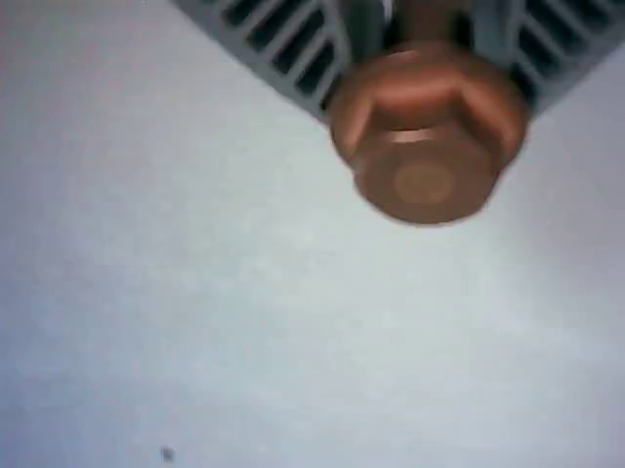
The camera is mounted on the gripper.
<question>Distance of the surface at x=78, y=214 relative to the surface at x=143, y=233? Report lengths in inches. Round it. Use a full sentence.</question>
<answer>A straight line from the surface at x=143, y=233 to the surface at x=78, y=214 would be 1 inch long.</answer>
<question>how far away is the surface at x=66, y=226 from the camera in this shot
Report lengths in inches. Round it. Use a full sentence.</question>
<answer>Seen from the camera, the surface at x=66, y=226 lies at a depth of 7 inches.</answer>
<question>The surface at x=143, y=233 is how far from the camera? Report lengths in inches. Round it. Use a full sentence.</question>
<answer>The z-distance from the camera to the surface at x=143, y=233 is 8 inches.</answer>
<question>Depth reading at the surface at x=78, y=214? Report lengths in inches. Round it. Use a full sentence.</question>
<answer>The camera sees the surface at x=78, y=214 at a depth of 7 inches.</answer>
